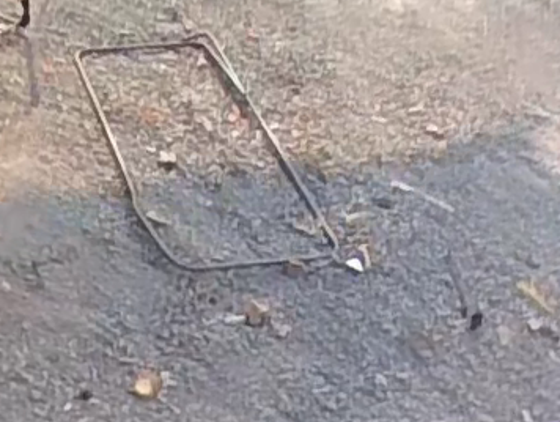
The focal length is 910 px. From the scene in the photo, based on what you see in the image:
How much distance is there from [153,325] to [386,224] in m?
0.46

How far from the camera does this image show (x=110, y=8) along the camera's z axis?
77.62 inches

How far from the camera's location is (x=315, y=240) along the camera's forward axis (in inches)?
55.55

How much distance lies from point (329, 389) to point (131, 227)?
40.6 cm

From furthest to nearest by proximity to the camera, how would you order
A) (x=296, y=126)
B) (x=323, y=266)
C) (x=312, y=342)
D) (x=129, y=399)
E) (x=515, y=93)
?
(x=515, y=93)
(x=296, y=126)
(x=323, y=266)
(x=312, y=342)
(x=129, y=399)

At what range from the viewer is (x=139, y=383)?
1093mm

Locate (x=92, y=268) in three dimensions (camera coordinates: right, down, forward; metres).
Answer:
(-0.265, 0.080, 1.257)

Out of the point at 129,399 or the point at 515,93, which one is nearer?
the point at 129,399

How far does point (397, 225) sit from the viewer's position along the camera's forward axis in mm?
1475

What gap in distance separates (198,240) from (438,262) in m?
0.37

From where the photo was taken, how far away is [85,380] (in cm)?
109.0

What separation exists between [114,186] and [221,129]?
0.934 feet

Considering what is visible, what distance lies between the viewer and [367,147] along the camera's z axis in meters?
1.70

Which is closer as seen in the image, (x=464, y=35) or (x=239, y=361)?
(x=239, y=361)

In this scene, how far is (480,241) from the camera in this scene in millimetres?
1482

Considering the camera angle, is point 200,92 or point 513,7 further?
point 513,7

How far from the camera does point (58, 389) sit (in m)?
1.07

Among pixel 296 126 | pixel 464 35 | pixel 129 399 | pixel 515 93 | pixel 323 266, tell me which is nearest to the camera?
pixel 129 399

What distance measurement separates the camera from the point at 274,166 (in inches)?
62.02

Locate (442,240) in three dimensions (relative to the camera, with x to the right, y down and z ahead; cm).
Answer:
(25.5, 4.8, 146.8)

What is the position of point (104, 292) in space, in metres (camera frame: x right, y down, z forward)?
(-0.241, 0.111, 1.226)

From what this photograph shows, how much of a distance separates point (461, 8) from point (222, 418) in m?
1.61

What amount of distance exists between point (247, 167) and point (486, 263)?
1.387 ft
